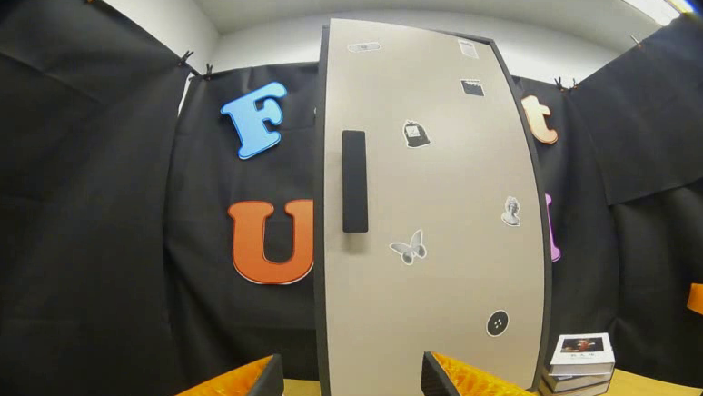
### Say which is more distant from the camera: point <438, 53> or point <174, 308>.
Point <174, 308> is deeper.

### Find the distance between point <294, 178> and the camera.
It's roughly 91.5 cm from the lens.

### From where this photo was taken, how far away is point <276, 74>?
Looks like 107.3 cm.

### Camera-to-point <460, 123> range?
Roughly 43.8 cm.

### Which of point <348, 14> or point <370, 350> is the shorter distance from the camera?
Point <370, 350>, it seems.

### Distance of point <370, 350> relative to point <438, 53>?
~59.0 cm

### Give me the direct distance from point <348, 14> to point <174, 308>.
Straight line: 210.7 cm.

